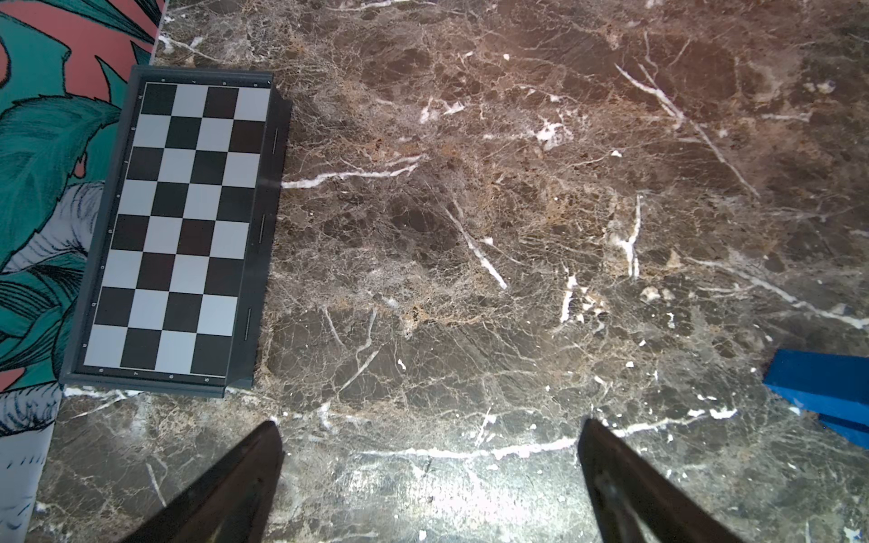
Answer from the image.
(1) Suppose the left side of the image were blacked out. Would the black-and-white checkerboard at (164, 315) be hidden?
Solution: yes
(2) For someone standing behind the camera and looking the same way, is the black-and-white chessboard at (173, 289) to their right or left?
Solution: left
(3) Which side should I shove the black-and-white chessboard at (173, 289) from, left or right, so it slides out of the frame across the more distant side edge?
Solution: left
